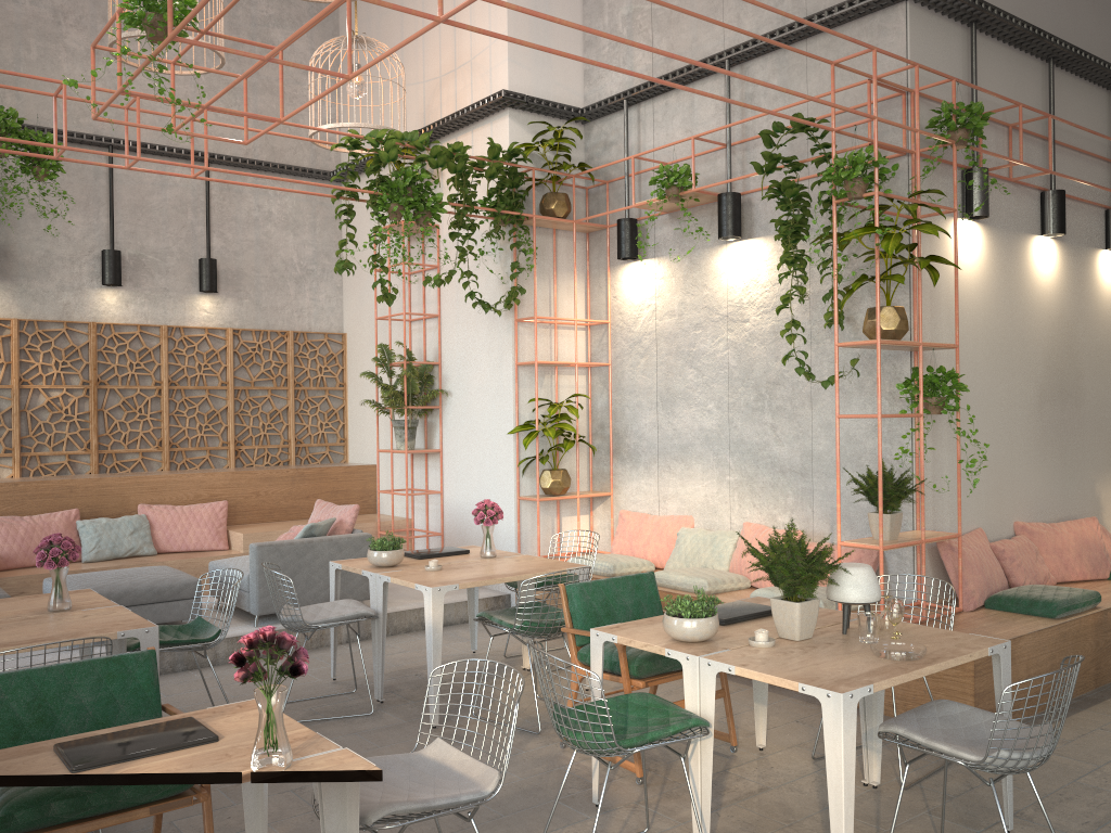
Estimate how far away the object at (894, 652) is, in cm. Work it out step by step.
Opposite edges: (870, 649), (926, 652)
Actual size ≈ 22.7 cm
Size in pixels = sqrt((926 - 870)^2 + (652 - 649)^2) = 56 px
Focal length ≈ 960 px
Distance = focal length * actual size / size in pixels = 960 * 22.7 / 56 = 389.1 cm
